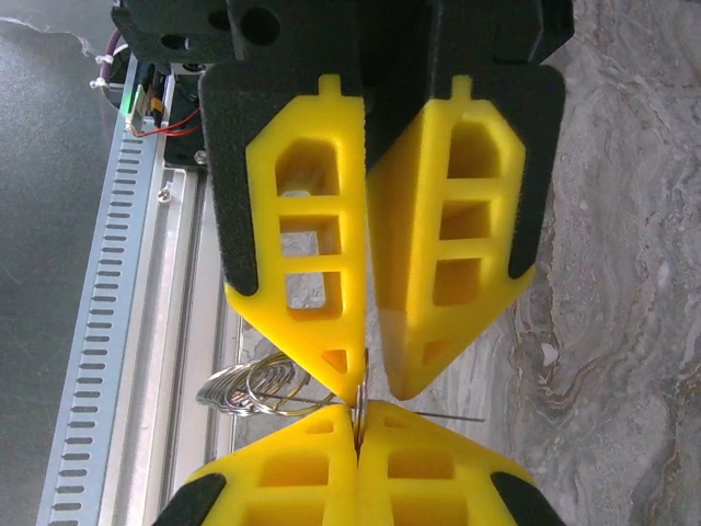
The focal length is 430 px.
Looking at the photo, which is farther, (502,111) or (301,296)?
(301,296)

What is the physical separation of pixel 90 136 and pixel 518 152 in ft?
1.416

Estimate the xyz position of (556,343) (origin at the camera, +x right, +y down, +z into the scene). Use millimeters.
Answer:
(201, 78, 417)

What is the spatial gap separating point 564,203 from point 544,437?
24.9 cm

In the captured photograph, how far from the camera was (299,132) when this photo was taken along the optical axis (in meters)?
0.071

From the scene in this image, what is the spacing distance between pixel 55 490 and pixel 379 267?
33.8cm

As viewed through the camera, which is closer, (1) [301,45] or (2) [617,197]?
(1) [301,45]

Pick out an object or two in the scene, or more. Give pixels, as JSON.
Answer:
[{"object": "keyring", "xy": [260, 388]}]

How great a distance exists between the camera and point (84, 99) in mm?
406

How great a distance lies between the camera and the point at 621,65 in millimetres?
564

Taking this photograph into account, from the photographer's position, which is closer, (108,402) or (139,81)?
(108,402)

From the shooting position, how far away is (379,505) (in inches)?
2.21

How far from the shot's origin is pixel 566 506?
0.370 meters

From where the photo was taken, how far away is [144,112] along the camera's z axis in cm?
40.7

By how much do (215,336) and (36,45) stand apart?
340 mm

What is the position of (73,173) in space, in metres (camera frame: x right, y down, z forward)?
(-0.251, -0.081, 0.382)

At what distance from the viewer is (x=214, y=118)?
0.068 meters

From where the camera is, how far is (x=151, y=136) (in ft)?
1.341
